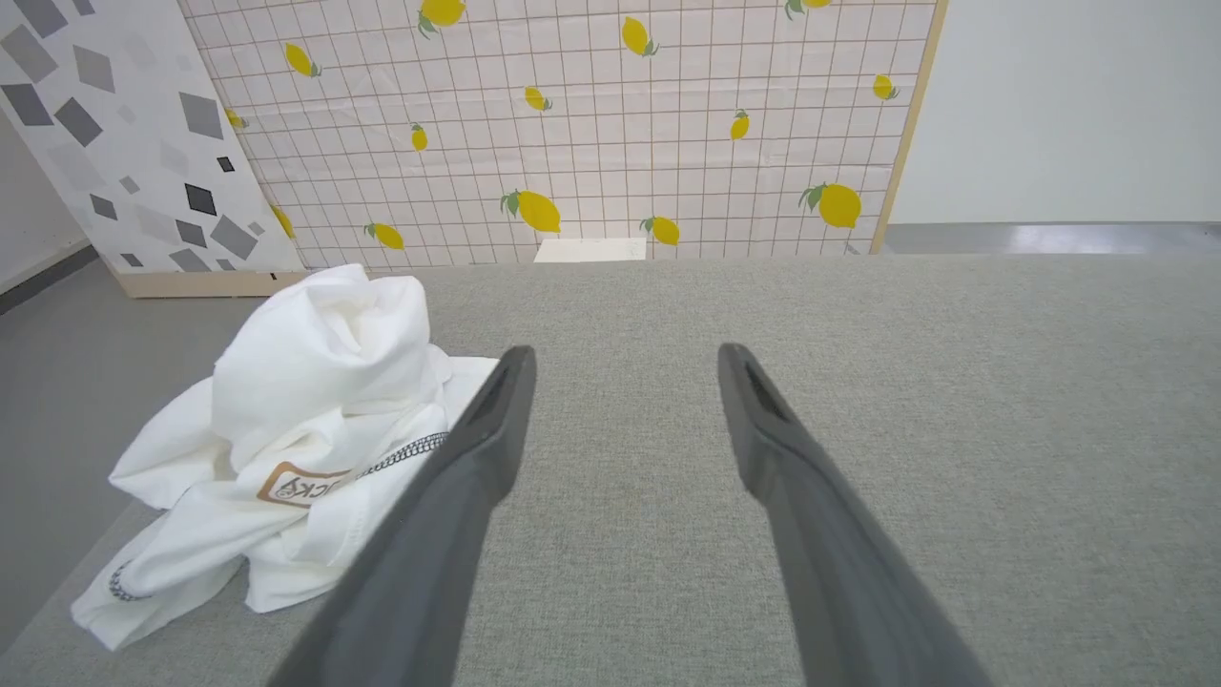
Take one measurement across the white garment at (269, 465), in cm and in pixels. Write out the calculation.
Actual span ≈ 21.7 cm
Edges: (137, 638), (413, 277)
Span in the image = sqrt((413 - 137)^2 + (638 - 277)^2) = 454 px
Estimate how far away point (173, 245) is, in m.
1.074
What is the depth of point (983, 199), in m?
1.038
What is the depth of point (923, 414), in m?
0.263
